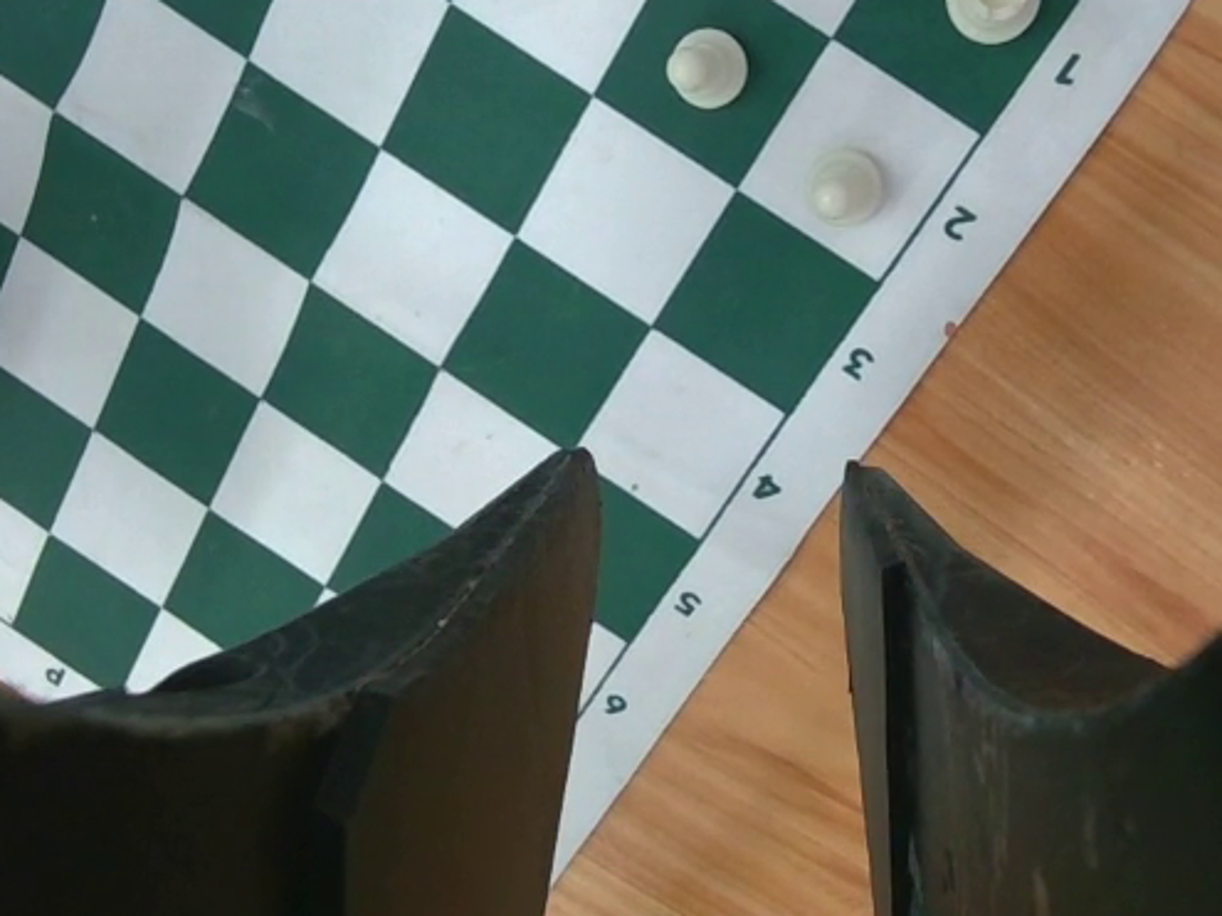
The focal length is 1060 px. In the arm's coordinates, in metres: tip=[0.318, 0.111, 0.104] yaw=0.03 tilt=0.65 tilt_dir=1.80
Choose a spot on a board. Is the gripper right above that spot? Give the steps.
Board: at (248, 223)
Where the gripper would land: (798, 339)
Offset right in the picture: about -0.131 m
Offset up in the picture: about 0.025 m
Picture right, in the arm's axes = (cos(yaw), sin(yaw)) = (cos(0.03), sin(0.03)) = (1.000, 0.030)
Picture up, in the arm's axes = (-sin(yaw), cos(yaw)) = (-0.030, 1.000)
Move = offset right * picture right + offset up * picture up = -0.131 * (1.000, 0.030) + 0.025 * (-0.030, 1.000) = (-0.132, 0.021) m
Target = tip + move = (0.318, 0.111) + (-0.132, 0.021) = (0.186, 0.132) m
Distance to move = sqrt((-0.132)^2 + 0.021^2) = 0.134 m
Lined up (within 0.02 m)? 0.134 >= 0.02, so no
